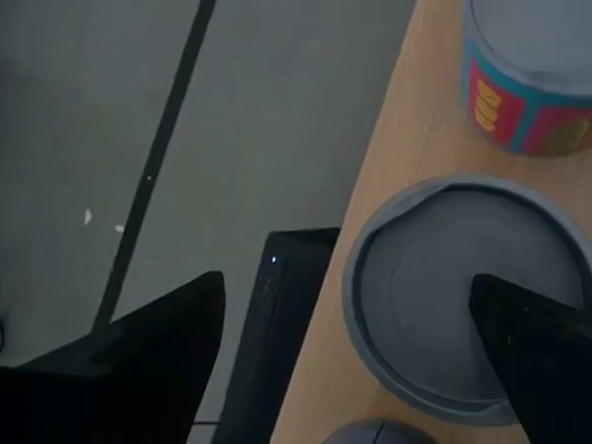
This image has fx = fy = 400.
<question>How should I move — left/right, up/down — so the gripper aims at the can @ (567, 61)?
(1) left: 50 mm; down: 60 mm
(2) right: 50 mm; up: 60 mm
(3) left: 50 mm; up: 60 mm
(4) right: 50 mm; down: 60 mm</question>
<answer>2</answer>
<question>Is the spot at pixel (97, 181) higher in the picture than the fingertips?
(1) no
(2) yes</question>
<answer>2</answer>
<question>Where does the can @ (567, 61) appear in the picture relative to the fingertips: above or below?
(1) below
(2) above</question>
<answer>2</answer>
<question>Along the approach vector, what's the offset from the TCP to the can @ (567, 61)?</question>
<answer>8 mm</answer>
